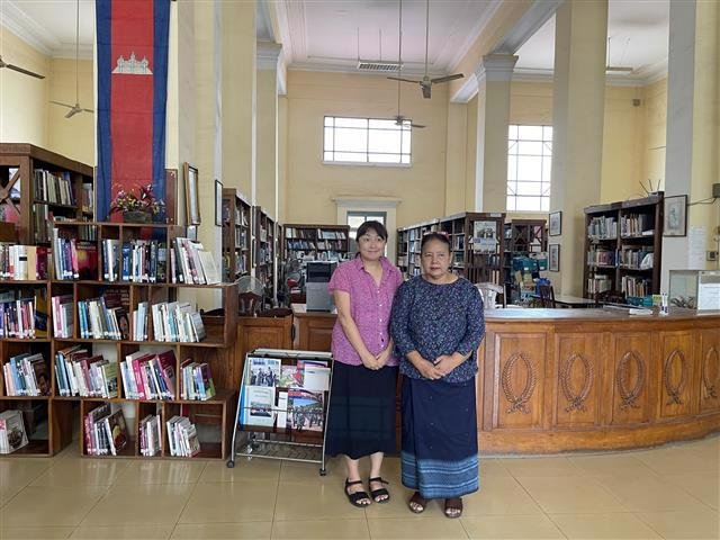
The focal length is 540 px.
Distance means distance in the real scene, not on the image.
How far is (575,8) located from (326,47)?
22.8 feet

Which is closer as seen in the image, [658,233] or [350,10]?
[658,233]

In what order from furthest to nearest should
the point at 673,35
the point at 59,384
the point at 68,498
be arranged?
1. the point at 673,35
2. the point at 59,384
3. the point at 68,498

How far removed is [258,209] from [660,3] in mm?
8875

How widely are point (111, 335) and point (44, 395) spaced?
0.59 metres

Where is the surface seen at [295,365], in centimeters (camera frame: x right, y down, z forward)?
(-43, 63, 359)

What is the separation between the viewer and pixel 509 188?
1543 cm

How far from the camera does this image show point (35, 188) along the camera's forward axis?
16.6ft

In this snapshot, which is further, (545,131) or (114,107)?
(545,131)

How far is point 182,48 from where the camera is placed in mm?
4051

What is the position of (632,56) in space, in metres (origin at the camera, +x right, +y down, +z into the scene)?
(6.88, -5.38, 13.65)

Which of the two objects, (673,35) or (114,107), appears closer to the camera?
(114,107)

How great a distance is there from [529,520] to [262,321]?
2108mm

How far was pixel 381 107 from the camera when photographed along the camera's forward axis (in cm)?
1495

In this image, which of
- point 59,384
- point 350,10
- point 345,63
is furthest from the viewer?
point 345,63

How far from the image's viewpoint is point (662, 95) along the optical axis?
1466cm

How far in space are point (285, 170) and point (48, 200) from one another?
972 centimetres

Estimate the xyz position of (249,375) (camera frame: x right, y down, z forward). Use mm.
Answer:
(-735, 698, 3590)

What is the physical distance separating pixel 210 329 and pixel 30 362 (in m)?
1.15

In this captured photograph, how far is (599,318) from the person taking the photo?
3811 mm

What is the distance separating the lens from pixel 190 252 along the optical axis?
11.7 ft

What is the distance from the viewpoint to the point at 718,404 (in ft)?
13.8

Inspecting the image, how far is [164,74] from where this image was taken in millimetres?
3941
